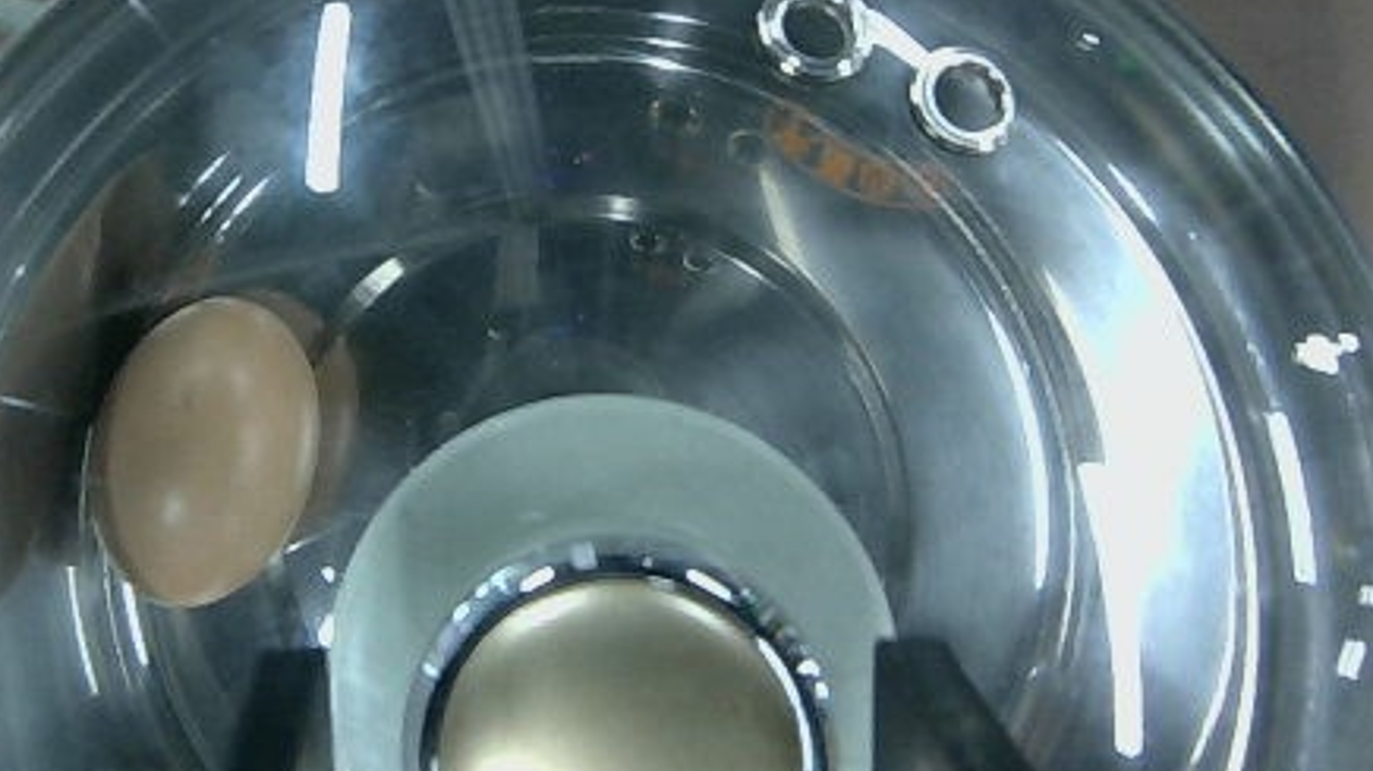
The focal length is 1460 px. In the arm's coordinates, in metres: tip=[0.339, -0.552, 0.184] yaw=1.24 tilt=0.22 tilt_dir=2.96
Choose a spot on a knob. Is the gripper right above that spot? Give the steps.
Knob: pixel (625, 759)
Going straight down, the gripper lands at: (596, 715)
Error right in the picture ≈ 0.002 m
Error up in the picture ≈ -0.003 m
Picture right, in the arm's axes = (cos(yaw), sin(yaw)) = (cos(1.24), sin(1.24)) = (0.325, 0.946)
Picture up, in the arm's axes = (-sin(yaw), cos(yaw)) = (-0.946, 0.325)
Move = error right * picture right + error up * picture up = 0.002 * (0.325, 0.946) + (-0.003) * (-0.946, 0.325) = (0.003, 0.001) m
New position = tip + move = (0.339, -0.552) + (0.003, 0.001) = (0.342, -0.551) m
Length of the move = sqrt(0.003^2 + 0.001^2) = 0.003 m
Lined up (within 0.02 m)? 0.003 < 0.02, so yes
